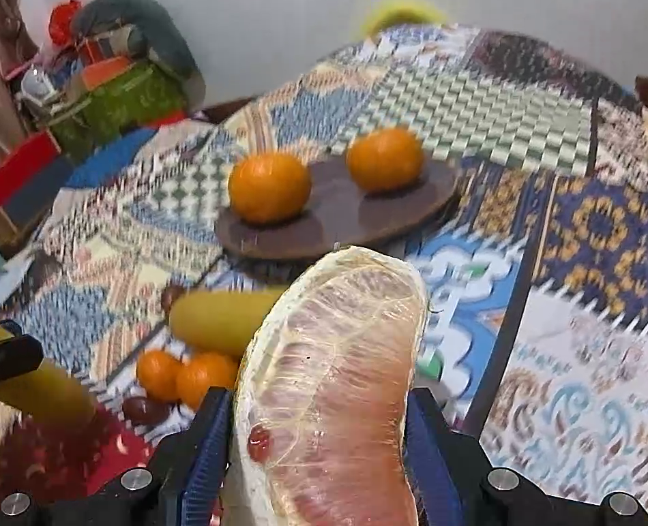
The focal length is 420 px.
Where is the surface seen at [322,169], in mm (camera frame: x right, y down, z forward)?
(-1, -89, 398)

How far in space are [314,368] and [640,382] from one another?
179 millimetres

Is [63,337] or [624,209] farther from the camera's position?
[63,337]

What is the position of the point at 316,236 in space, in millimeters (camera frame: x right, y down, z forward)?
(-5, -19, 308)

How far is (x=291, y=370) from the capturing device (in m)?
0.115

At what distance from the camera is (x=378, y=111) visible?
0.476 m

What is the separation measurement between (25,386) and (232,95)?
68.04 inches

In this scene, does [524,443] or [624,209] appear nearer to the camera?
[524,443]

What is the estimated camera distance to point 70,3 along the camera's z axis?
1.447 meters

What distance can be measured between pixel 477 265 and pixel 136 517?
0.228 m

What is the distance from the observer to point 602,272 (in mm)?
227

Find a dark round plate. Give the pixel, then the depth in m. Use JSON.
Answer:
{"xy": [342, 221], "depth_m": 0.323}

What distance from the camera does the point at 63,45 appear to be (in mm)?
1511

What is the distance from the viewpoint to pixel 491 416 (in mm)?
169

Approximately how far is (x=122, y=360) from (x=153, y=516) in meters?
0.223

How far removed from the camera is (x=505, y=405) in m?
0.172

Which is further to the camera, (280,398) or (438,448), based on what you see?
(280,398)

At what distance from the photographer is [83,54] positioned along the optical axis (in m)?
1.401

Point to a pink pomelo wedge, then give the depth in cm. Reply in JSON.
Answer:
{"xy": [335, 432], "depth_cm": 10.2}
